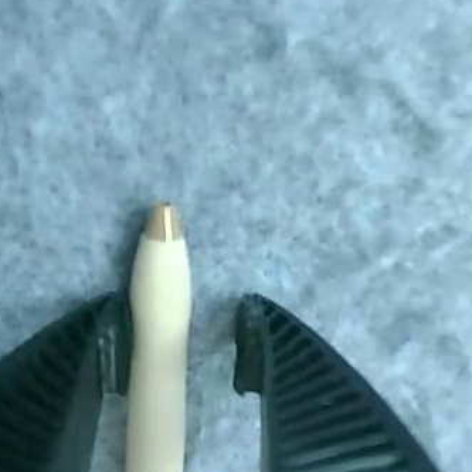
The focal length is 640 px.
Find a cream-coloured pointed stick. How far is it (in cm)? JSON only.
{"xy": [162, 277], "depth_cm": 12.0}
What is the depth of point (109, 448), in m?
0.141
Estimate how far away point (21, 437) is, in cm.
8.9
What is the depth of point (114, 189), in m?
0.121
